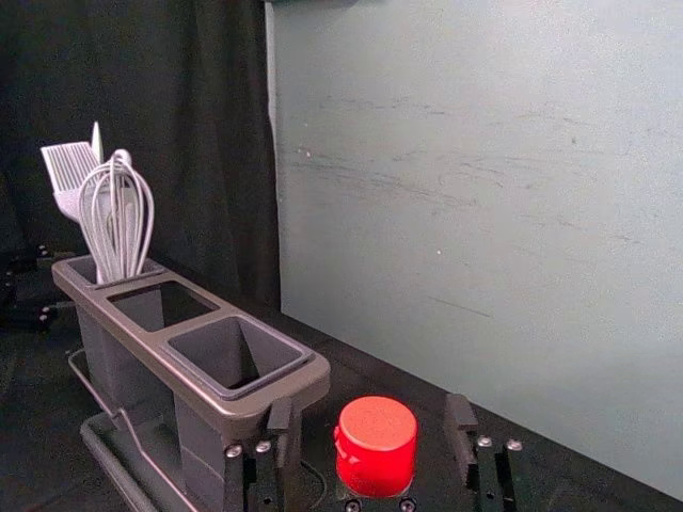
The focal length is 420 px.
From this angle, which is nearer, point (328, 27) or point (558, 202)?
point (558, 202)

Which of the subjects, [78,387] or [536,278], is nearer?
[78,387]

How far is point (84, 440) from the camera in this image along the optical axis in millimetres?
346

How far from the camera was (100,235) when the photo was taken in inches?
11.42

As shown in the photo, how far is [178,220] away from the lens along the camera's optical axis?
924 mm

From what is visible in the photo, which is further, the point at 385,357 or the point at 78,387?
the point at 385,357

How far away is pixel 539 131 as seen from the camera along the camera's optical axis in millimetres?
602

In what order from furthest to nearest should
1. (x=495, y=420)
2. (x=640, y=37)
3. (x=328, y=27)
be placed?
(x=328, y=27), (x=640, y=37), (x=495, y=420)

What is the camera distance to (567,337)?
648mm

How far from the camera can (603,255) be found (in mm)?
589

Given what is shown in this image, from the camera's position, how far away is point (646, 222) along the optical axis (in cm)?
54.8

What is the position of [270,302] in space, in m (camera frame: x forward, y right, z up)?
(1.036, -0.174, -0.112)

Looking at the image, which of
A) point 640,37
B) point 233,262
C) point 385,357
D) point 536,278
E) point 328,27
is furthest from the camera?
point 233,262

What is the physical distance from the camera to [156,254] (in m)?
0.83

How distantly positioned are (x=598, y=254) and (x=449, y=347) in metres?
0.31

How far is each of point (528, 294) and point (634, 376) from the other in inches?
7.07

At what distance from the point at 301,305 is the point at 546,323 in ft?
1.84

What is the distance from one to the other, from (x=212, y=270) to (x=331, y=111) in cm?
45.9

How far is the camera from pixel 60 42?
705mm

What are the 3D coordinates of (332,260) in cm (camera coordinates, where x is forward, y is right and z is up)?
(92.4, -1.9, -0.8)

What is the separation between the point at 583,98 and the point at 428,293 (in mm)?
398

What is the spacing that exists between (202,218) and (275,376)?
2.687ft

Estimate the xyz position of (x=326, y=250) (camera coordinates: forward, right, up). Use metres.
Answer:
(0.931, -0.033, 0.015)
